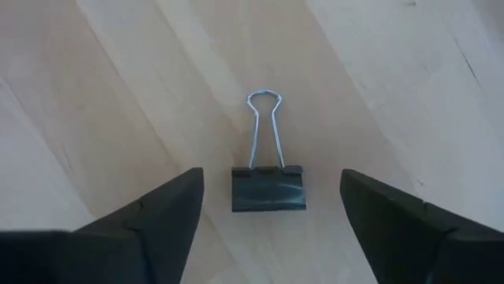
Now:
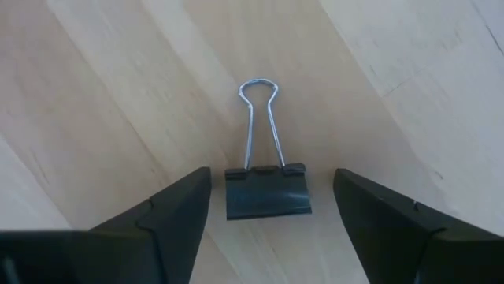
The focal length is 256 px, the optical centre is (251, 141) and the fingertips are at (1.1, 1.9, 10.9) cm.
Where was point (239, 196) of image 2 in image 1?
[244, 191]
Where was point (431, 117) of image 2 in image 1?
[413, 130]
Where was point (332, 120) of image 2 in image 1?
[327, 128]
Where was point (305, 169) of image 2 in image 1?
[303, 170]
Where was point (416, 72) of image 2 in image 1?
[402, 91]
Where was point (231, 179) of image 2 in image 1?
[237, 176]
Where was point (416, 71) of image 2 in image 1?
[401, 89]
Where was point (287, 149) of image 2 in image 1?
[286, 153]
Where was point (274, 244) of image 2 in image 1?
[272, 235]
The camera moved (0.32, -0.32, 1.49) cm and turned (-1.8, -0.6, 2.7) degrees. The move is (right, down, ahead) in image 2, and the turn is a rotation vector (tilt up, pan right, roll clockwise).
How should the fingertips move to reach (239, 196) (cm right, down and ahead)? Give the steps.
Same point in image 1: (244, 191)
Lens distortion: small
Corrected for the turn = (244, 191) rotated by (1.8, 0.6, -2.7) degrees = (249, 183)
Shift in y = 183 - 196 = -13 px
Pixels from centre = 183 - 141 = 42 px
Depth = (focal length · move down - pixels from centre · move ahead) / shift = (256 · (-0.32) - 42 · 1.49) / (-13) = (-81.92 - 62.58) / (-13) = -144.5 / (-13) = 11.1 cm
Right of the camera = (x - centre x) · depth / focal length = (239 - 251) · 11.1 / 256 = -0.5 cm
Down from the camera = (y - centre y) · depth / focal length = (196 - 141) · 11.1 / 256 = 2.4 cm
Offset = (right, down, depth) - fingertips = (-0.5, 2.4, 11.1) - (1.1, 1.9, 10.9) = (-1.6, 0.5, 0.2) cm
If I closed now, would that point be between the fingertips? yes
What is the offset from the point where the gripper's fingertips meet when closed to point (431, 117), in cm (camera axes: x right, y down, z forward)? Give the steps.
Same point in image 1: (413, 130)
Lens distortion: small
Corrected for the turn = (413, 130) rotated by (1.8, 0.6, -2.7) degrees = (416, 114)
Shift in x = 416 - 431 = -15 px
Pixels from centre = 416 - 251 = 165 px
Depth = (focal length · move right - pixels from centre · move ahead) / shift = (256 · 0.32 - 165 · 1.49) / (-15) = (81.92 - 245.85) / (-15) = -163.93 / (-15) = 10.9 cm
Right of the camera = (x - centre x) · depth / focal length = (431 - 251) · 10.9 / 256 = 7.7 cm
Down from the camera = (y - centre y) · depth / focal length = (117 - 141) · 10.9 / 256 = -1.0 cm
Offset = (right, down, depth) - fingertips = (7.7, -1.0, 10.9) - (1.1, 1.9, 10.9) = (6.6, -2.9, 0.0) cm
If I closed now, would that point be between the fingertips? no
